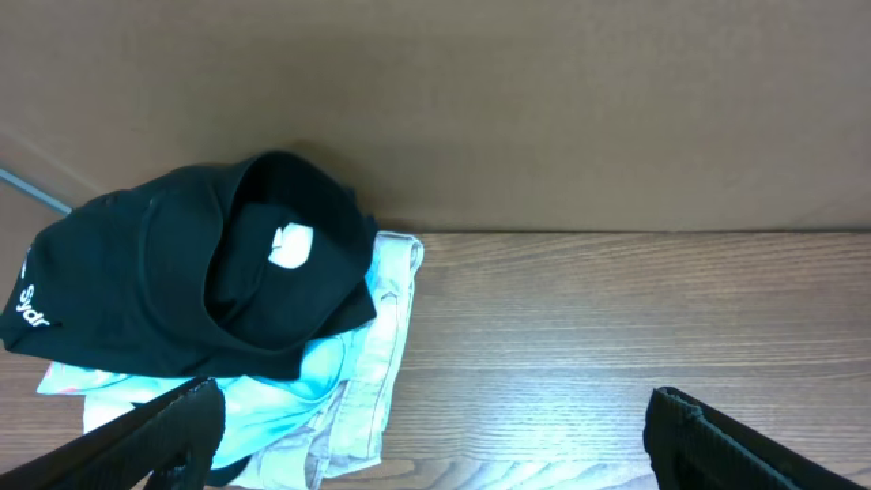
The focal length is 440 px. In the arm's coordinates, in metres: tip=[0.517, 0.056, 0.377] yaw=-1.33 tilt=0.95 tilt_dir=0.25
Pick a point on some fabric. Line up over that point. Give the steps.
Fabric: pixel (155, 294)
Going straight down, the gripper lands at: (436, 464)
Error right in the image: about -0.175 m
Error up in the image: about 0.084 m
Image right, in the arm's axes = (cos(yaw), sin(yaw)) = (cos(-1.33), sin(-1.33)) = (0.238, -0.971)
Image up, in the arm's axes = (-sin(yaw), cos(yaw)) = (0.971, 0.238)
Move = error right * image right + error up * image up = -0.175 * (0.238, -0.971) + 0.084 * (0.971, 0.238) = (0.040, 0.190) m
New position = tip + move = (0.517, 0.056) + (0.040, 0.190) = (0.557, 0.246) m
Length of the move = sqrt(0.040^2 + 0.190^2) = 0.194 m
Lined up before the move (within 0.02 m)? 0.194 >= 0.02, so no
